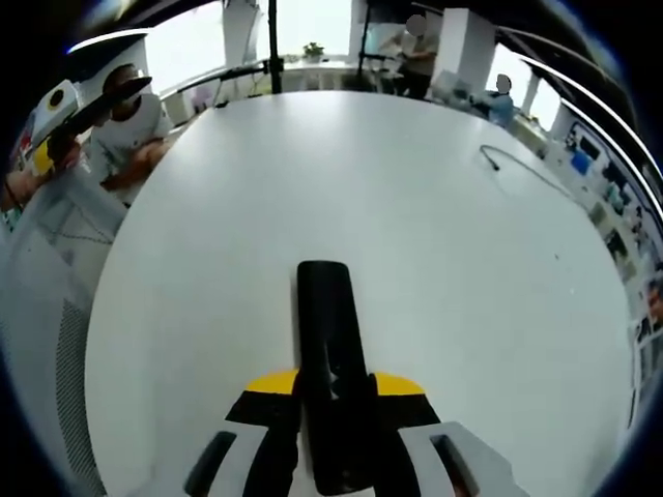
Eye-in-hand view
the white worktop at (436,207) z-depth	8.6 inches
